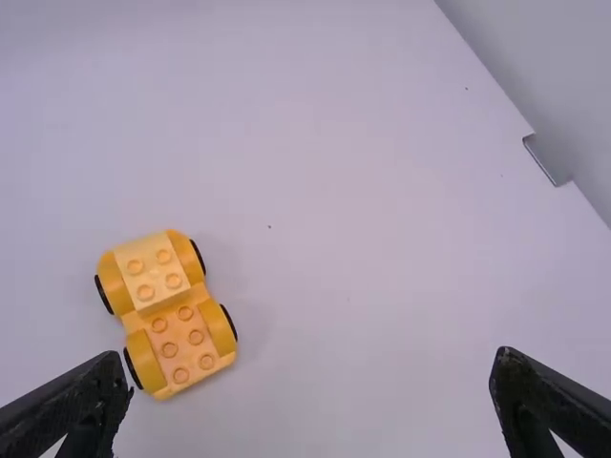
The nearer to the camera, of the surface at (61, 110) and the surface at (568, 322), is the surface at (61, 110).
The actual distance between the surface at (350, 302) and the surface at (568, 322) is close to 204 mm.
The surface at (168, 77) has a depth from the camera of 315 mm.
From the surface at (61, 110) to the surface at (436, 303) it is 324 mm.
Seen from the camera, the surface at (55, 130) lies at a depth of 271 mm.
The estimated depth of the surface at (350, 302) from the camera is 278 mm.
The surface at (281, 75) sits 350 mm from the camera.
